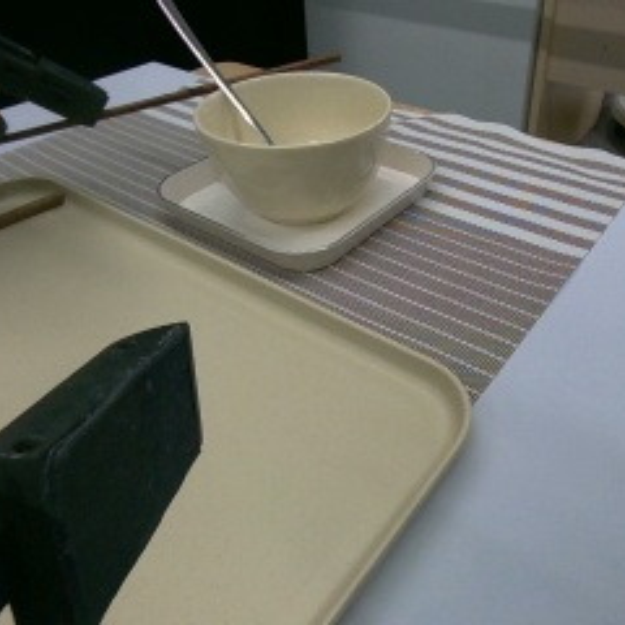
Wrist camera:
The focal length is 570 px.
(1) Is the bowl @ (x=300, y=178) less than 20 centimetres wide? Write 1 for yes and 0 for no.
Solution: 1
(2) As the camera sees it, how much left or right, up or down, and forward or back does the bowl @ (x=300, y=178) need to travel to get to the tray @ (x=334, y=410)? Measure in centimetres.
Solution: right: 2.7; down: 11.9; back: 7.1
